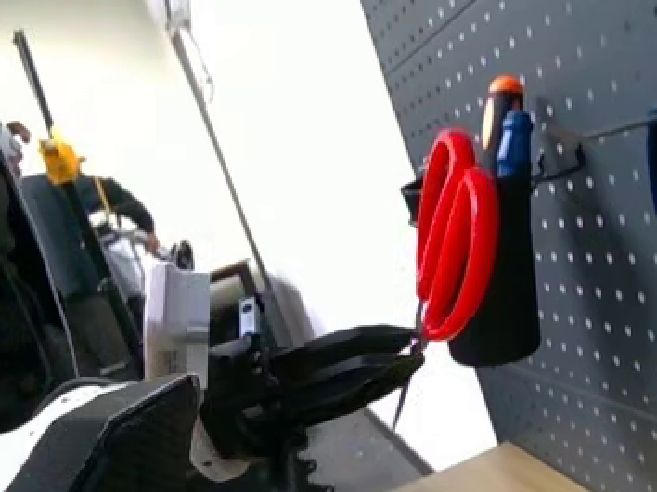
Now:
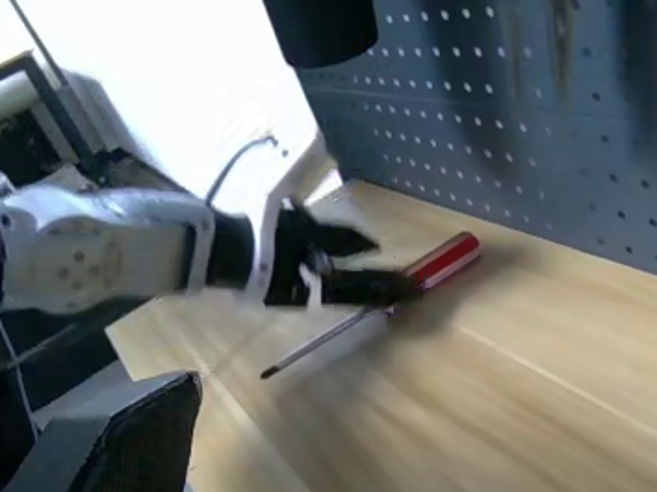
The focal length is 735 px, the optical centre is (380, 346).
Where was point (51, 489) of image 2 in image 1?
on the gripper
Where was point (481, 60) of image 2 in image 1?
[640, 374]
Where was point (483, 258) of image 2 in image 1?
out of view
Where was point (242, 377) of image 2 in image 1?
out of view
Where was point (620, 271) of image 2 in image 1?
out of view
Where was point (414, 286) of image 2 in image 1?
out of view
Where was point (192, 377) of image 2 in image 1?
on the gripper
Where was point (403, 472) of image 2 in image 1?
out of view
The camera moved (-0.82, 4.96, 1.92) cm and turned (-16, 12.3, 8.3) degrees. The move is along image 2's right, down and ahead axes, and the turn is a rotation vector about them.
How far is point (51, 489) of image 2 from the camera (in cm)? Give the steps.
Match in image 1: it moves with the camera, so can't triangulate
Estimated depth: about 6.8 cm
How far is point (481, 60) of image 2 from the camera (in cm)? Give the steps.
Match in image 1: (640, 374)
Lens distortion: small
With the camera's turn undone = (640, 374) rotated by (16, -12.3, -8.3) degrees = (464, 143)
Disparity in y = 143 - 60 = 83 px
Pixels from centre = 143 - 346 = -203 px
Depth = (focal length * move down - pixels from centre * move ahead) / disparity = (735 * 4.96 - (-203) * 1.92) / 83 = (3645.6 - (-389.76)) / 83 = 4035.36 / 83 = 48.6 cm
